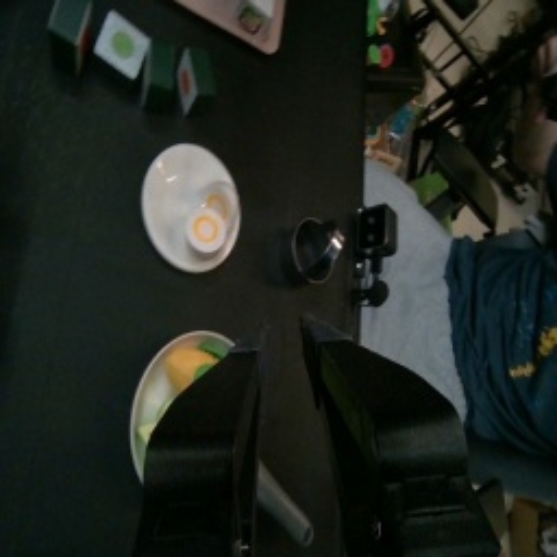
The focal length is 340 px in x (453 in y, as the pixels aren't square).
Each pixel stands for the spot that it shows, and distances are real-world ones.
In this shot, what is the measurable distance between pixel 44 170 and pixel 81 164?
27 millimetres

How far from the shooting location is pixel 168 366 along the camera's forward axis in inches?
11.67

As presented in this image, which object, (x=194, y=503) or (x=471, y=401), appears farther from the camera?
(x=471, y=401)

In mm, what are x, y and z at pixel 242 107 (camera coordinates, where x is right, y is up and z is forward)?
(-40, 141, 369)

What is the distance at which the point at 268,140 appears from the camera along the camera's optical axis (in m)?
0.382

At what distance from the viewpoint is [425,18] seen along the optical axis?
29.76 inches

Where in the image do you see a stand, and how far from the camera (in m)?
(377, 231), 0.410 m

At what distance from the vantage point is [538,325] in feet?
2.008

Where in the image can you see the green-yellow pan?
(186, 381)

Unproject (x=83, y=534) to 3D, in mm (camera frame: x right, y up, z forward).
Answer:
(-154, -149, 265)

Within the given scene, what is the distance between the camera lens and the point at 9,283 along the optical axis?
255mm

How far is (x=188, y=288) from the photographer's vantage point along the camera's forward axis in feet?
1.056

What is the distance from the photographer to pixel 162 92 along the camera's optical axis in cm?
30.2

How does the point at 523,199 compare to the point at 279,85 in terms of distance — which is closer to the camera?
the point at 279,85

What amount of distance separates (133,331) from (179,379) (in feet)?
0.166

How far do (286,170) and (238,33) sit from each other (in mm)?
122

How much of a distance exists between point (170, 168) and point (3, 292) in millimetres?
151

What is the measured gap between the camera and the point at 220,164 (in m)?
0.344

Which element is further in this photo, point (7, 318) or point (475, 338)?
point (475, 338)
